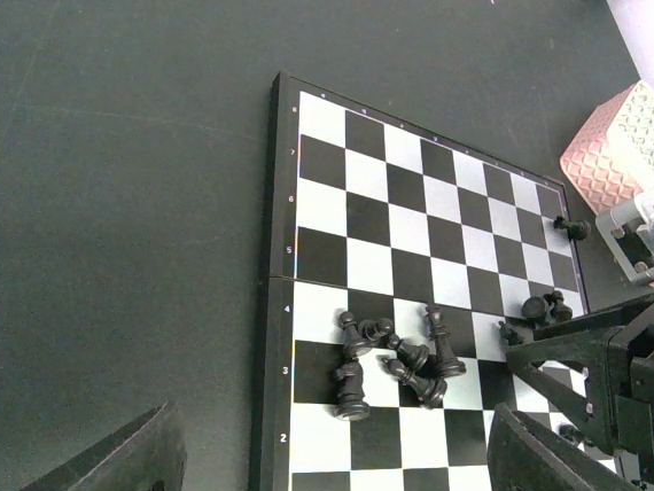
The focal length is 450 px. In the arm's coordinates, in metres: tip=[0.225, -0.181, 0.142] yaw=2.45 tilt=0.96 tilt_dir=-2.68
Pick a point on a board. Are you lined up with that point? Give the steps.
Board: pixel (391, 220)
Where the gripper would land if lowered straight down: (191, 451)
Gap right in the picture ≈ 0.103 m
Gap up in the picture ≈ 0.140 m
Picture right, in the arm's axes = (cos(yaw), sin(yaw)) = (cos(2.45), sin(2.45)) = (-0.770, 0.638)
Picture up, in the arm's axes = (-sin(yaw), cos(yaw)) = (-0.638, -0.770)
Move = gap right × picture right + gap up × picture up = 0.103 × (-0.770, 0.638) + 0.140 × (-0.638, -0.770) = (-0.169, -0.042) m
Target = tip + move = (0.225, -0.181) + (-0.169, -0.042) = (0.056, -0.223) m
Length of the move = √((-0.169)² + (-0.042)²) = 0.174 m
Lined up (within 0.02 m)? 0.174 ≥ 0.02, so no
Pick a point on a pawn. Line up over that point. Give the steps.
Pawn: pixel (429, 389)
Where the gripper would land if lowered straight down: (191, 451)
Gap right in the picture ≈ 0.114 m
Gap up in the picture ≈ 0.033 m
Picture right, in the arm's axes = (cos(yaw), sin(yaw)) = (cos(2.45), sin(2.45)) = (-0.770, 0.638)
Picture up, in the arm's axes = (-sin(yaw), cos(yaw)) = (-0.638, -0.770)
Move = gap right × picture right + gap up × picture up = 0.114 × (-0.770, 0.638) + 0.033 × (-0.638, -0.770) = (-0.109, 0.047) m
Target = tip + move = (0.225, -0.181) + (-0.109, 0.047) = (0.116, -0.134) m
Length of the move = √((-0.109)² + 0.047²) = 0.119 m
Lined up already (within 0.02 m)? 0.119 ≥ 0.02, so no
